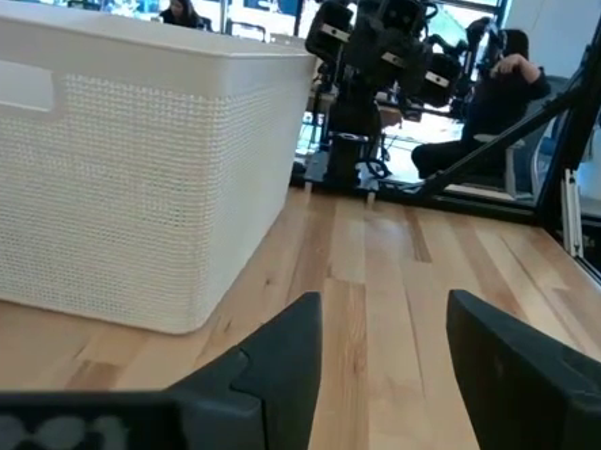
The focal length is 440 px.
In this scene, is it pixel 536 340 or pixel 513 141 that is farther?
pixel 513 141

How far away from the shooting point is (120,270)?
348 mm

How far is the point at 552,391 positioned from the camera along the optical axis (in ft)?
0.186

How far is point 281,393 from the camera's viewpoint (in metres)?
0.066

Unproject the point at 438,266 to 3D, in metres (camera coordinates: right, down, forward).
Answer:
(0.175, 0.052, 0.540)

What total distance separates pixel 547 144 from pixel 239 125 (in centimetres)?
59.9

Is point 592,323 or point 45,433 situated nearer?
point 45,433

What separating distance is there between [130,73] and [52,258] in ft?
0.531

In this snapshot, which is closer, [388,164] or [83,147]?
[83,147]

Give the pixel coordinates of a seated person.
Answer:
(495, 95)

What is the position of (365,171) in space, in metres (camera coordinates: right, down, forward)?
(0.118, -0.096, 0.781)

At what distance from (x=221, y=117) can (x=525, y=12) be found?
145.99 inches

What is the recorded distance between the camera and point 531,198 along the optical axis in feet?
2.494

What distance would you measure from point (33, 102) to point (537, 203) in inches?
28.56

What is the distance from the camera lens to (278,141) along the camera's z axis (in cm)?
47.0

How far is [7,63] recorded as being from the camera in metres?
0.289

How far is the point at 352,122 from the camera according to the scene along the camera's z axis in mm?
700

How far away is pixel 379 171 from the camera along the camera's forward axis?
0.778m
